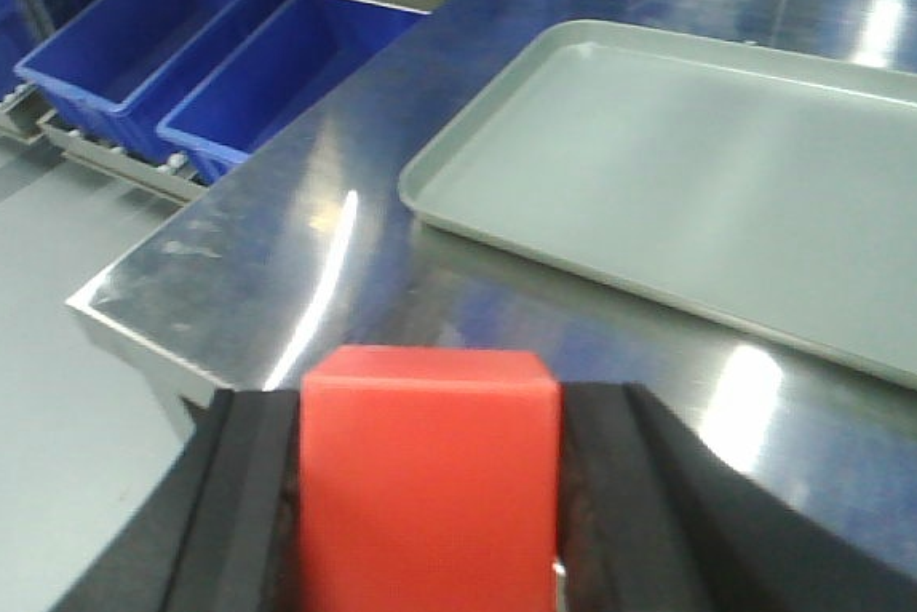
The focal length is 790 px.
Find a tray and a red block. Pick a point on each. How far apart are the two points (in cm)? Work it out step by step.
Tray: at (748, 187), depth ≈ 43.3 cm
Red block: at (428, 445), depth ≈ 9.6 cm
Offset across the image ≈ 18.0 cm
Depth offset = 43.3 - 9.6 = 33.7 cm
Straight-line distance = √(offset across the image² + depth offset²) = √(18.0² + 33.7²) = 38.2 cm
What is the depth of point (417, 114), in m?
0.525
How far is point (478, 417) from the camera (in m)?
0.096
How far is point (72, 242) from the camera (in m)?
1.607
